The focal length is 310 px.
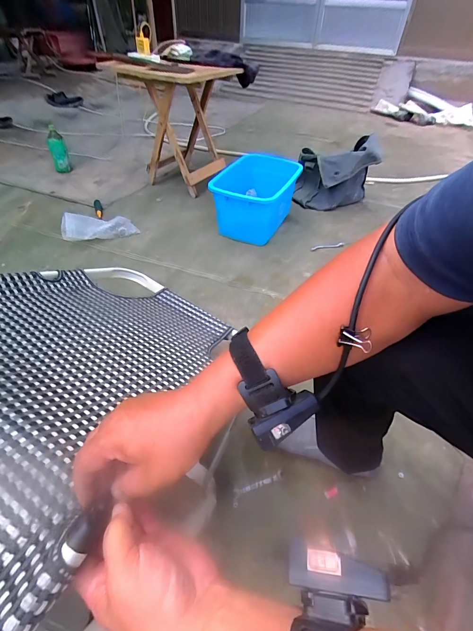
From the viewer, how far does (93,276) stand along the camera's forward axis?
0.776 meters

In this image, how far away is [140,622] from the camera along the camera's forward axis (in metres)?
0.212

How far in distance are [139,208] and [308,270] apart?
0.759 meters

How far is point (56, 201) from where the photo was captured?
1430 mm

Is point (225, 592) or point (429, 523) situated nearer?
point (225, 592)

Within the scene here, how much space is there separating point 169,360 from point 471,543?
2.108 ft

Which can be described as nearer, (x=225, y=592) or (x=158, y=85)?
(x=225, y=592)

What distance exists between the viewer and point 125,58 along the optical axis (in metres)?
1.202

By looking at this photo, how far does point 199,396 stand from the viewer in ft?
0.885

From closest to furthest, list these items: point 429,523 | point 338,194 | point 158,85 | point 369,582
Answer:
1. point 369,582
2. point 429,523
3. point 158,85
4. point 338,194

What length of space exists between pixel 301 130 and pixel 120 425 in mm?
2514

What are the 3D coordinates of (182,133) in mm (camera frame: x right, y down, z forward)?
(-354, -1199, 2040)

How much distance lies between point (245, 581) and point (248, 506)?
4.55 inches

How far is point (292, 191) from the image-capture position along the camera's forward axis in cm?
138.8

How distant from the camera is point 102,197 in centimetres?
148.2

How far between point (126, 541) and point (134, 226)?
117.2 cm

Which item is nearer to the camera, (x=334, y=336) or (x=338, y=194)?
(x=334, y=336)

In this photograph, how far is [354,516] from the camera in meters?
0.599

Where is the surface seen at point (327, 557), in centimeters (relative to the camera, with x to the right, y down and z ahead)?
(6.8, 18.1, 23.1)

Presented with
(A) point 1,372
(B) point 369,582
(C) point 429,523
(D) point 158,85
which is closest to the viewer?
(B) point 369,582

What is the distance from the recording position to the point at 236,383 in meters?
0.268

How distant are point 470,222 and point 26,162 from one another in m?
2.109

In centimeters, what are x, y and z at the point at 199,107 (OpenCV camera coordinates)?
(-17.3, -96.9, 144.3)
